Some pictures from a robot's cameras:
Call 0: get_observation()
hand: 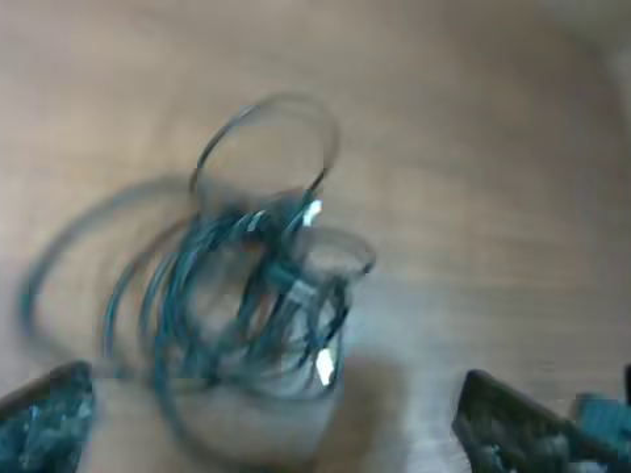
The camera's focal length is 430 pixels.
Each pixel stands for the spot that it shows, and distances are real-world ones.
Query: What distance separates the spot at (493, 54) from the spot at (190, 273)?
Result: approx. 0.441 meters
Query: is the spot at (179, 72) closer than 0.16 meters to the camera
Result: no
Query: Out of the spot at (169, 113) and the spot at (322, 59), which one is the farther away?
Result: the spot at (322, 59)
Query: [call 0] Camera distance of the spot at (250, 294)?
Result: approx. 0.254 meters
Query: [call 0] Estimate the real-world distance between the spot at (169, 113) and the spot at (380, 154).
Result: approx. 0.171 meters
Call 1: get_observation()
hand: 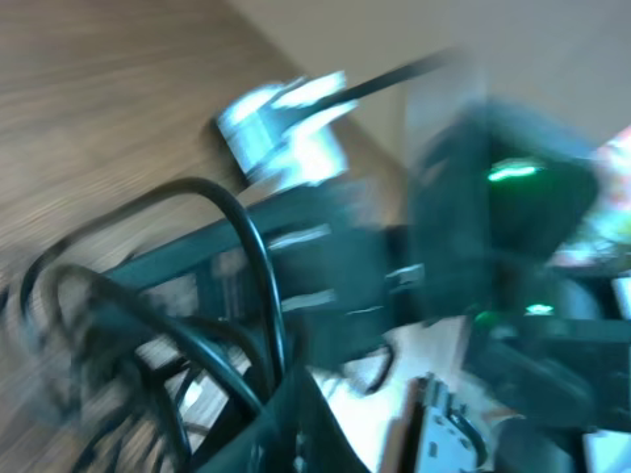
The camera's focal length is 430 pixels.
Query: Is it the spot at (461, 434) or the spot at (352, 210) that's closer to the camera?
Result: the spot at (352, 210)
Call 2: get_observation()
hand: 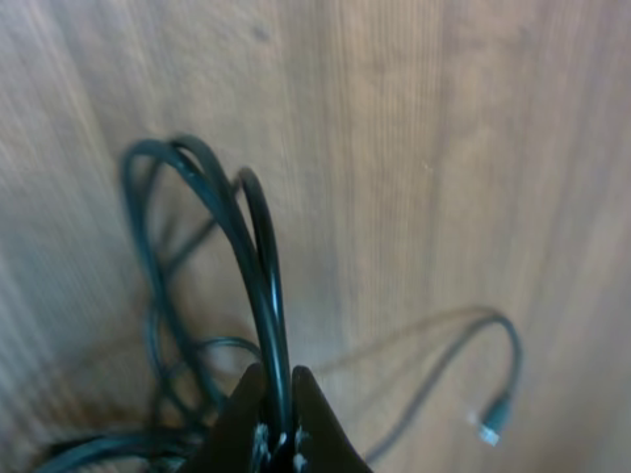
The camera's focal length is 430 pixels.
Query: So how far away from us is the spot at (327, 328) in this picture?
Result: approx. 0.220 meters
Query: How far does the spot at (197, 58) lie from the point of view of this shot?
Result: approx. 0.131 meters
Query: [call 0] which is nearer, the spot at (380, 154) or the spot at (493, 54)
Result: the spot at (380, 154)
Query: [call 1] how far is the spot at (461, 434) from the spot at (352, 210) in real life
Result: approx. 0.382 meters
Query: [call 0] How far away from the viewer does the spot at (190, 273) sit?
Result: approx. 0.235 meters
